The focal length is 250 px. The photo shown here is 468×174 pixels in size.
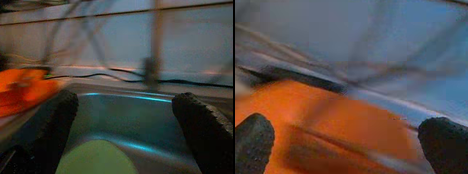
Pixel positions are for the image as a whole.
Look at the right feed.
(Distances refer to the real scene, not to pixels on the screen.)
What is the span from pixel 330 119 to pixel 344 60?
168 mm

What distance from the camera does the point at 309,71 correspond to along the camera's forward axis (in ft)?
1.40

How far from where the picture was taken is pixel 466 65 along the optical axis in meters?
0.37

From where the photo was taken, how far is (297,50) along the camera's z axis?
0.45m

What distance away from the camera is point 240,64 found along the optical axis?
455 millimetres

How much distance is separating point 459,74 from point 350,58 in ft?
0.55

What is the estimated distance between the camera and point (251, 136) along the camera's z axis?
78 mm

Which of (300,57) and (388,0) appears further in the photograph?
(300,57)

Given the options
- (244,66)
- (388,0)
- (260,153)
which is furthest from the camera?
(244,66)

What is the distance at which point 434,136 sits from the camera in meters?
0.10

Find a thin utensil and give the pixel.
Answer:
(377, 160)

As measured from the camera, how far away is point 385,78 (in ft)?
1.37

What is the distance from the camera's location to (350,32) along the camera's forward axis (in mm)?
403

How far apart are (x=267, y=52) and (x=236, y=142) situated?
1.389ft

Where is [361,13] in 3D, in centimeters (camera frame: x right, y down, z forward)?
(1.4, -11.0, 38.7)

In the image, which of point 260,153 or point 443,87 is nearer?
point 260,153

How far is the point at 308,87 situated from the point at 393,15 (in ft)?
0.54

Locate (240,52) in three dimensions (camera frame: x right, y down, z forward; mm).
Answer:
(-219, -68, 479)
